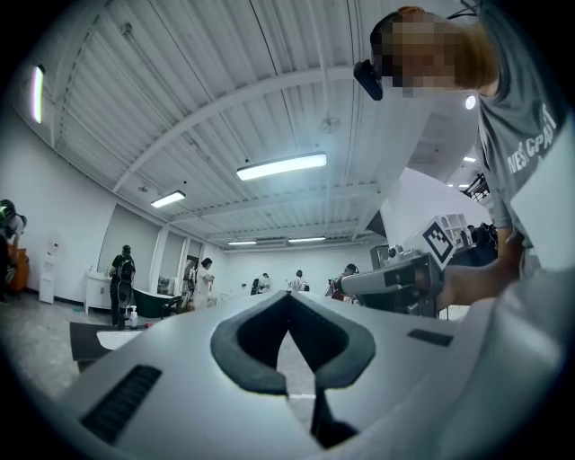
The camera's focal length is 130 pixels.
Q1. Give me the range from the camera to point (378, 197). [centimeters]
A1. 230.8 cm

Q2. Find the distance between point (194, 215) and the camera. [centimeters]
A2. 313.2 cm

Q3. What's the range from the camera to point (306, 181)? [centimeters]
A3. 233.4 cm

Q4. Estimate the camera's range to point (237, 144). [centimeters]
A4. 159.1 cm

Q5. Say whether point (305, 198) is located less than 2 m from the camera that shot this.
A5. nope

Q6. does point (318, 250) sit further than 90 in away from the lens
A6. yep

